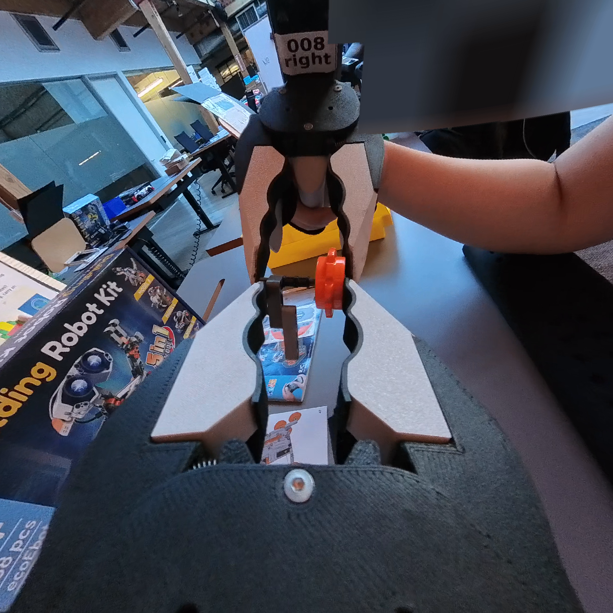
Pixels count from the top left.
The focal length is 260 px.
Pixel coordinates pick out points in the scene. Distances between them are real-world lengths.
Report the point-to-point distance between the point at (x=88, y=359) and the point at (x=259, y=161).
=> roughly 259 millimetres
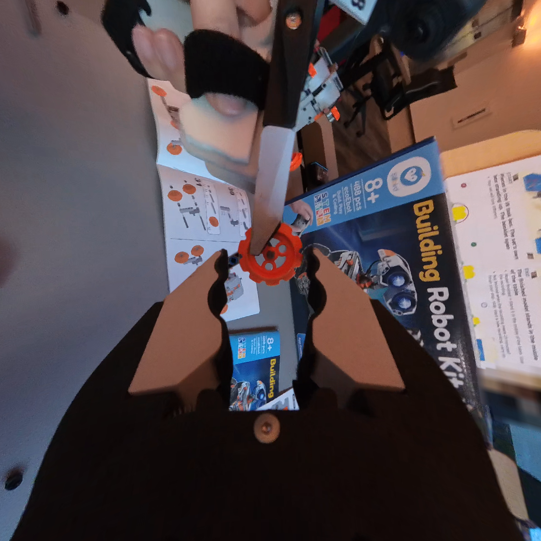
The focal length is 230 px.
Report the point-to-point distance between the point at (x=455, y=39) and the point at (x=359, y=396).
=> roughly 7873 millimetres
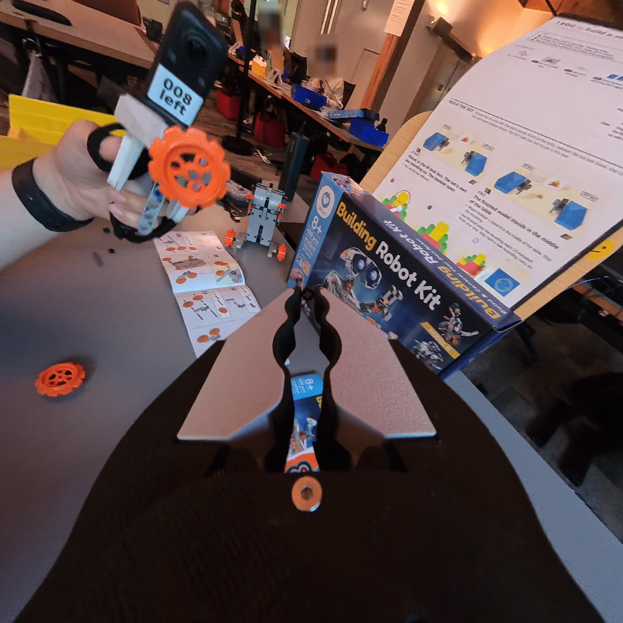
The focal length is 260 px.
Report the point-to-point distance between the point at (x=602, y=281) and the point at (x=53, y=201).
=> roughly 1742 millimetres
